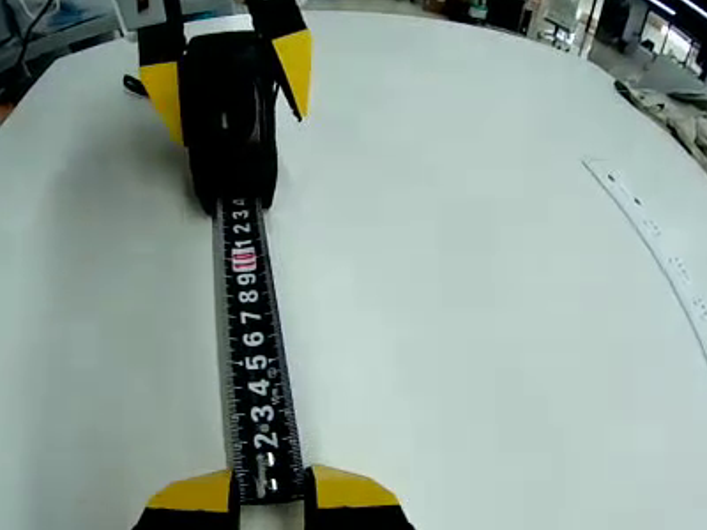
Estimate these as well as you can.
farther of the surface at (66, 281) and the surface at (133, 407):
the surface at (66, 281)
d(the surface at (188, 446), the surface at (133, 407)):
29 mm
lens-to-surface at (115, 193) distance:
195 mm
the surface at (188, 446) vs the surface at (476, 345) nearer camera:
the surface at (188, 446)
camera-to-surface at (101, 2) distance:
663 mm
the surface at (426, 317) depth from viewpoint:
170 mm
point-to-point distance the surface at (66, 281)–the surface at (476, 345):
206 mm
